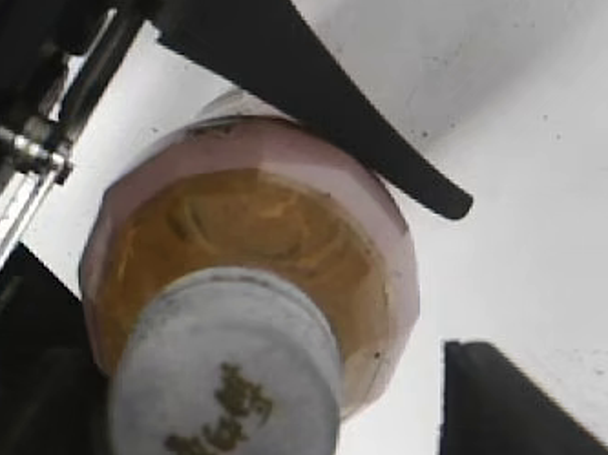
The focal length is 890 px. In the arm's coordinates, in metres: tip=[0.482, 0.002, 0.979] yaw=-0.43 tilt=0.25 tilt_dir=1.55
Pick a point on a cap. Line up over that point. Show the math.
Cap: at (225, 399)
Spot straight below the gripper: (268, 415)
Offset right in the image ≈ -0.005 m
Offset up in the image ≈ 0.006 m
Image right, in the arm's axes = (cos(yaw), sin(yaw)) = (cos(-0.43), sin(-0.43)) = (0.909, -0.417)
Image up, in the arm's axes = (-sin(yaw), cos(yaw)) = (0.417, 0.909)
Move = offset right × image right + offset up × image up = -0.005 × (0.909, -0.417) + 0.006 × (0.417, 0.909) = (-0.002, 0.008) m
Goal = tip + move = (0.482, 0.002) + (-0.002, 0.008) = (0.480, 0.010) m
Length of the move = √((-0.002)² + 0.008²) = 0.008 m
Lined up before moving (within 0.02 m)? 0.008 < 0.02, so yes
